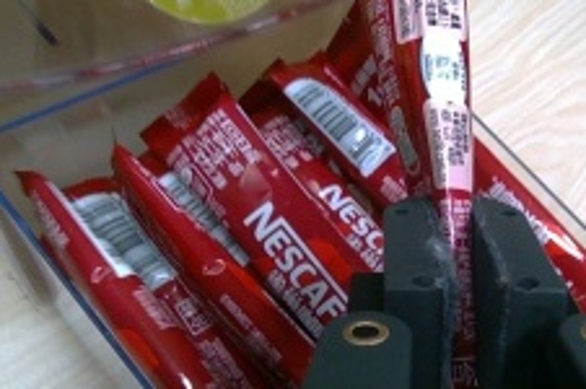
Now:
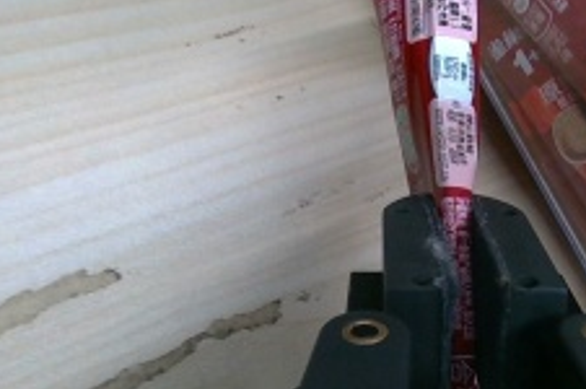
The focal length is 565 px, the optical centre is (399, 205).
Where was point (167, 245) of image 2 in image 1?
out of view
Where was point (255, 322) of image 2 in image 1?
out of view
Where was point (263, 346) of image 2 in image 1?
out of view
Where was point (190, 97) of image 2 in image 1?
out of view
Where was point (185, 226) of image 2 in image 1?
out of view
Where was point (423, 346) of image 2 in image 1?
on the gripper
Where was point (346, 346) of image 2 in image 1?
on the gripper
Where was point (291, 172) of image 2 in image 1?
out of view
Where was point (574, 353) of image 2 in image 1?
on the gripper
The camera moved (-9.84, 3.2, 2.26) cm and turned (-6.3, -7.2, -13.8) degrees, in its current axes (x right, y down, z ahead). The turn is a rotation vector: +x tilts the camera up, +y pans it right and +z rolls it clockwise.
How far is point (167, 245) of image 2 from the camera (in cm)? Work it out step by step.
Match in image 1: out of view, so can't triangulate
Estimated depth ≈ 13.4 cm
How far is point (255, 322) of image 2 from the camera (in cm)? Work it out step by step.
Match in image 1: out of view, so can't triangulate
Estimated depth ≈ 13.1 cm
